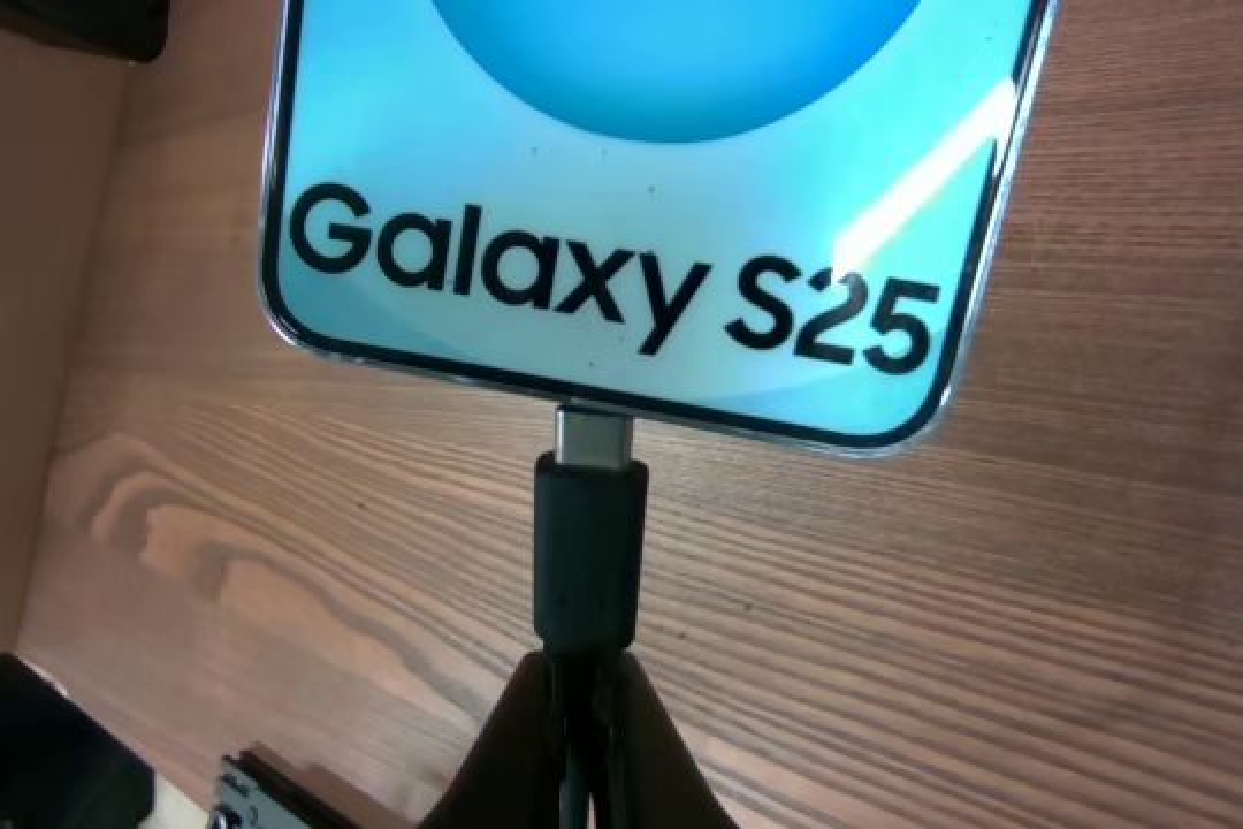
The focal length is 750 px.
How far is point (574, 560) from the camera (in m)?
0.086
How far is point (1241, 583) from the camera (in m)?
0.236
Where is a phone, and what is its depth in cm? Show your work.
Pixel: (631, 206)
Edges: (263, 226), (997, 226)
Span in the image = 997 - 263 = 734 px
True span ~ 7.3 cm
Depth = focal length * true span / span in the image = 750 * 7.3 / 734 = 7.5 cm
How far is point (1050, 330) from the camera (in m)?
0.275
